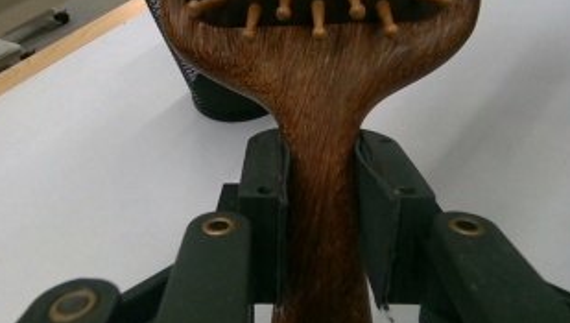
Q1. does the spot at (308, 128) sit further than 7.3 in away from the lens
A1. No

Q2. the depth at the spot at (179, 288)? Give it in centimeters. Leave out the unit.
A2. 5.6

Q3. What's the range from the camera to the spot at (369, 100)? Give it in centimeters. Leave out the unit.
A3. 8.8

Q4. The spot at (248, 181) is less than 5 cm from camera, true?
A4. No

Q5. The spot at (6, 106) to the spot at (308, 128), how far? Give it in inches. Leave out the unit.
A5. 13.7

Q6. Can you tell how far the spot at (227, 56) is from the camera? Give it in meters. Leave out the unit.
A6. 0.088

